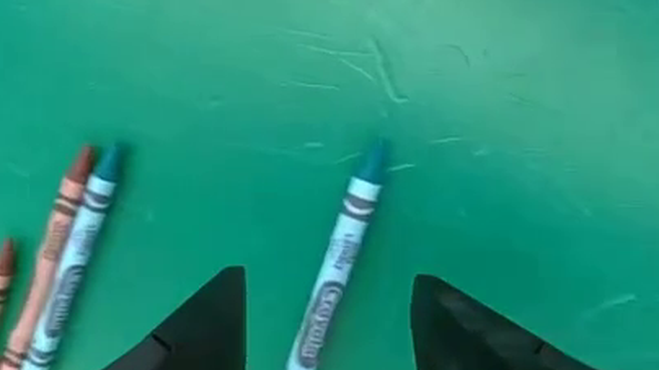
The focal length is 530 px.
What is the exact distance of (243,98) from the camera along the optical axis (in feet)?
0.520

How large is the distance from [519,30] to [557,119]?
2.5 cm

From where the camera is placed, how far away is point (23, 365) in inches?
6.86

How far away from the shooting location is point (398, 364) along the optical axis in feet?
0.510

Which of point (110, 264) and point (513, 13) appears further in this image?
point (110, 264)

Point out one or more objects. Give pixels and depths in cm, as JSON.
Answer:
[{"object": "single blue crayon", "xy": [330, 279], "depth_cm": 15.2}]

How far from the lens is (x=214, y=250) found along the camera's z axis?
16.3 centimetres

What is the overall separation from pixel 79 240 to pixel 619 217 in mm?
159

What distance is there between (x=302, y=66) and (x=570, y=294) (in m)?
0.097

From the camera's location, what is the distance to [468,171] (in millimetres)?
148

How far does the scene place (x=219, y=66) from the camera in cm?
15.9

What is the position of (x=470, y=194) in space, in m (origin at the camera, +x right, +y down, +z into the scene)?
(0.038, 0.003, 0.149)

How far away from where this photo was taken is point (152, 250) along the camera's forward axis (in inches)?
6.59

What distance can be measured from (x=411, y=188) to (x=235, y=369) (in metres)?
0.080

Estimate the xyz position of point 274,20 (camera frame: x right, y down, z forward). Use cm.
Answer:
(-1.6, -4.8, 15.5)

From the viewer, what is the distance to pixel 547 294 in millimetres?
147
